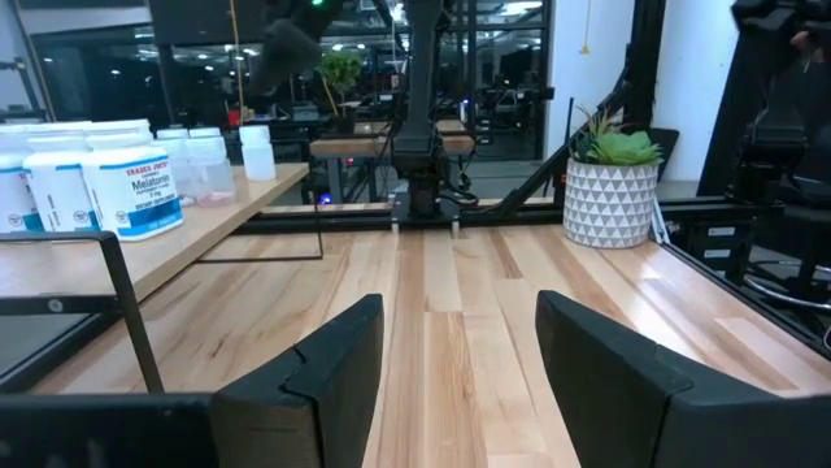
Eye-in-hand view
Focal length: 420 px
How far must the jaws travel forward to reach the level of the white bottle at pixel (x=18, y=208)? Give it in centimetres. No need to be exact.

19 cm

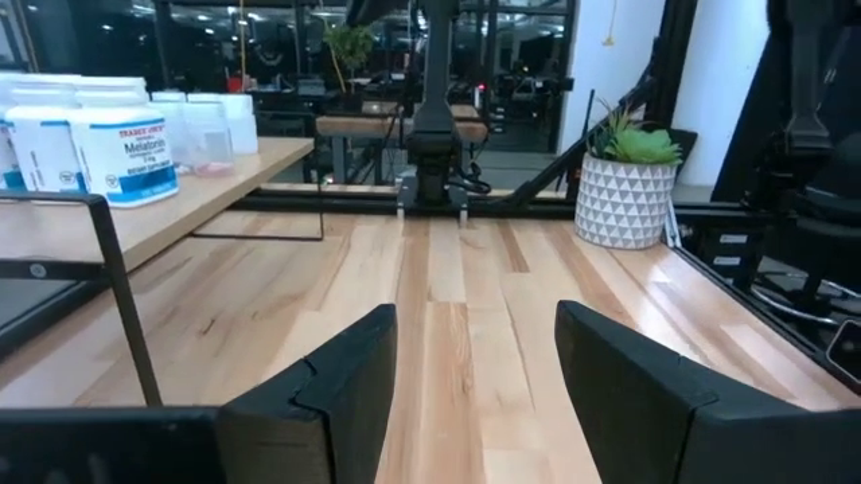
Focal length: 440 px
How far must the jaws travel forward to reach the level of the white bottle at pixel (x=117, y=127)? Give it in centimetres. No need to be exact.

19 cm

